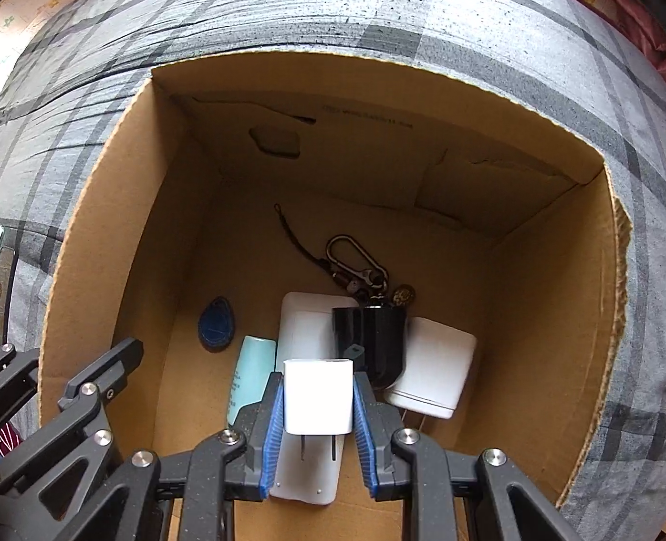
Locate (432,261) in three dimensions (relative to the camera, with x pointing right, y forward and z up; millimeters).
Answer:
(64, 182, 7)

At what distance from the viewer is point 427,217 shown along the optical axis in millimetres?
185

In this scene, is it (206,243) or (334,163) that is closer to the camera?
(334,163)

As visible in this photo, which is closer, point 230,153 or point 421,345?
point 421,345

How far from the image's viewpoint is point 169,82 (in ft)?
0.35

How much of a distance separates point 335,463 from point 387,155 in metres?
0.18

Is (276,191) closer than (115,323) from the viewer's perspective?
No

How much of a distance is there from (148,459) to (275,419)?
4.5cm

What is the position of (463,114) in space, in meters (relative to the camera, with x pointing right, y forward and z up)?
(0.052, 0.097, 0.063)

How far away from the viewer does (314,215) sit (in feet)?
0.64

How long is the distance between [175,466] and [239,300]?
13.3cm

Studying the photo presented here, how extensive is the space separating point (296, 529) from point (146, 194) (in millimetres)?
238

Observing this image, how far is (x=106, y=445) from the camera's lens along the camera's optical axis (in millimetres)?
59

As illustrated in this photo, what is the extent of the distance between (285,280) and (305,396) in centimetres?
9.6

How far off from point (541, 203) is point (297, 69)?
0.14m

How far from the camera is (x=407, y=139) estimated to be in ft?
0.41

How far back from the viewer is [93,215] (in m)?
0.10

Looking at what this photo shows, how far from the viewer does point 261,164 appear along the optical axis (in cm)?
18.0

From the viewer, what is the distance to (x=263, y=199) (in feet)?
0.65

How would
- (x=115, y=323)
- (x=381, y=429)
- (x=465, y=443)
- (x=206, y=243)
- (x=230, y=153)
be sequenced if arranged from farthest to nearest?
1. (x=206, y=243)
2. (x=230, y=153)
3. (x=465, y=443)
4. (x=115, y=323)
5. (x=381, y=429)

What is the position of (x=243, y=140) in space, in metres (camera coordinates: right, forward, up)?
(-0.052, 0.157, 0.078)

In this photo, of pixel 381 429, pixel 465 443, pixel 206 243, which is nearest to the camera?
pixel 381 429

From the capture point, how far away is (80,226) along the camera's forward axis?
91 mm
